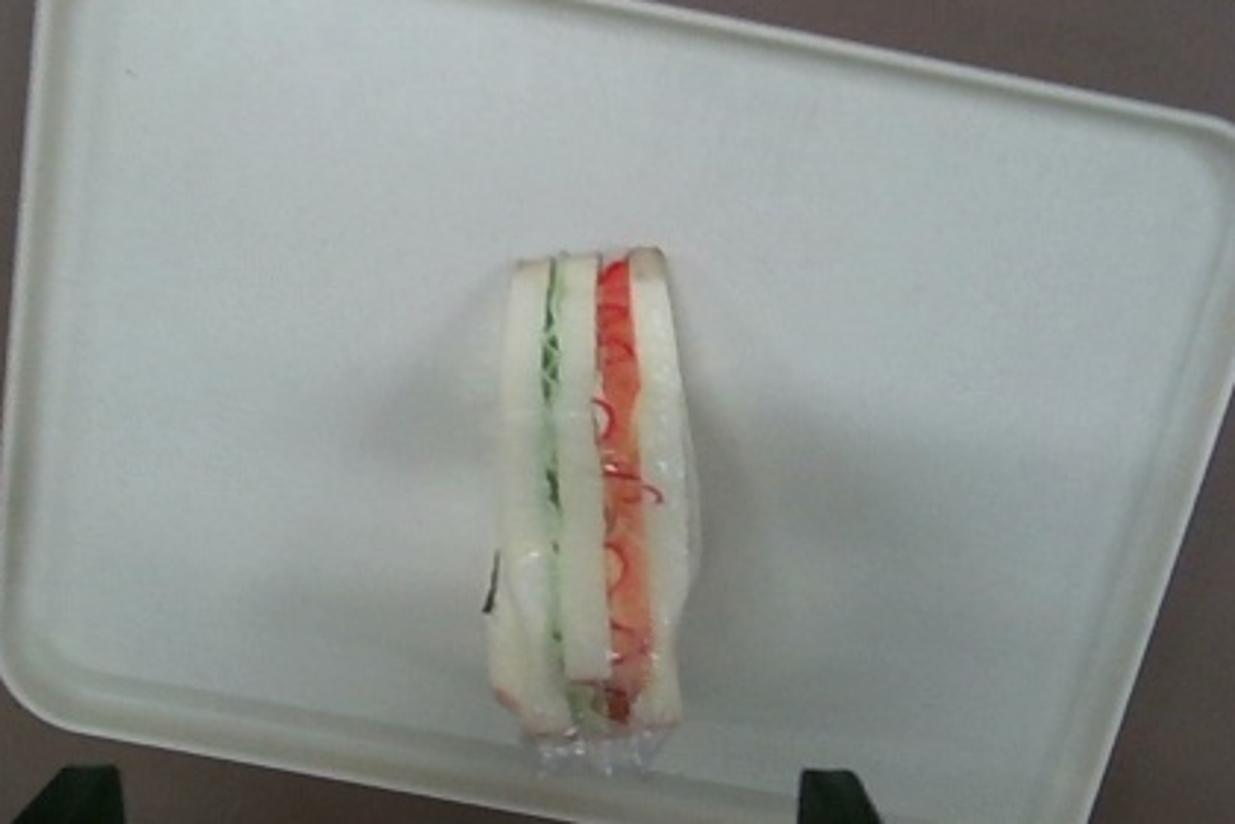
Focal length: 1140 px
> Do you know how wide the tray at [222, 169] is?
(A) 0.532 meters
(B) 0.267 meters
B
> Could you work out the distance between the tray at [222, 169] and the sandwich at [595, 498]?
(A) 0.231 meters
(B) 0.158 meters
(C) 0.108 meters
B
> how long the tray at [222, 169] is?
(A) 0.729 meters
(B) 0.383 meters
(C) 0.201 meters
B
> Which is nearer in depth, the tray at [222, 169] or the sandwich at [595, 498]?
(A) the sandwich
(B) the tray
A
